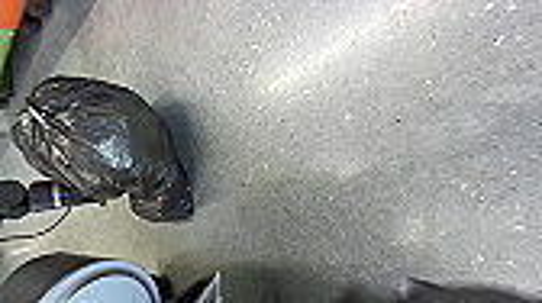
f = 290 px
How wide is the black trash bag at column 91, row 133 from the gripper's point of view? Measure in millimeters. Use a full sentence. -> Side to side, the width of the black trash bag at column 91, row 133 is about 177 millimeters.
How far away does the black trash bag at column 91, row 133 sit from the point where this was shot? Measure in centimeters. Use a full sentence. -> From the viewpoint of this photo, the black trash bag at column 91, row 133 is 45.0 centimeters away.
